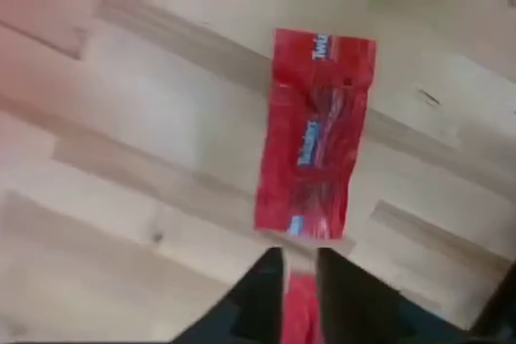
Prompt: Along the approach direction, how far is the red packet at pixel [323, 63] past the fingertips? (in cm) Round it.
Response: 10 cm

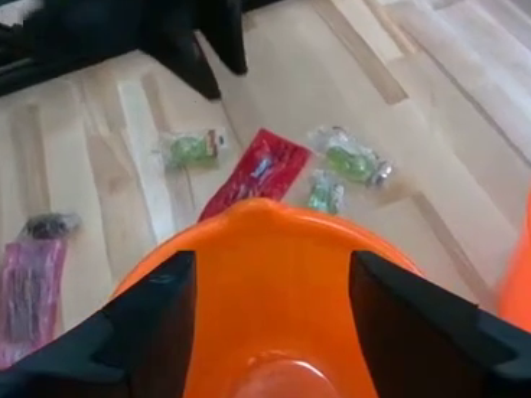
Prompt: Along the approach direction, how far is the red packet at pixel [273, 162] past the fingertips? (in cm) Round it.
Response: 31 cm

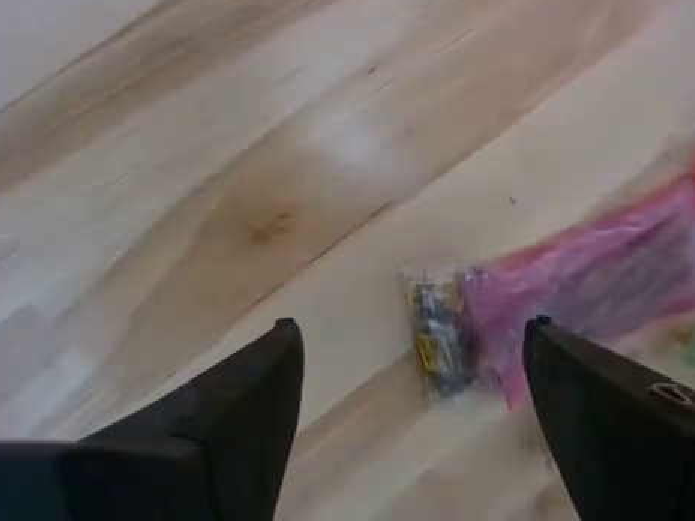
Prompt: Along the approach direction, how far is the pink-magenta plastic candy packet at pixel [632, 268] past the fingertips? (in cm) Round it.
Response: 8 cm

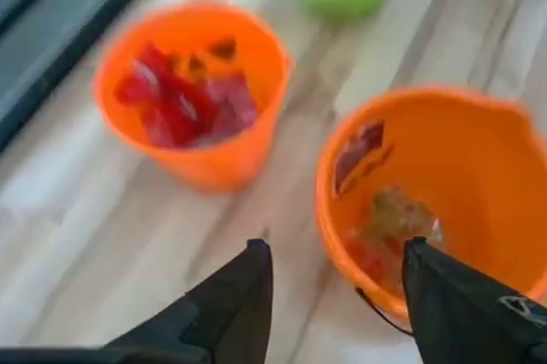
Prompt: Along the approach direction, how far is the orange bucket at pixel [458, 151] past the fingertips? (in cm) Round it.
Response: 24 cm

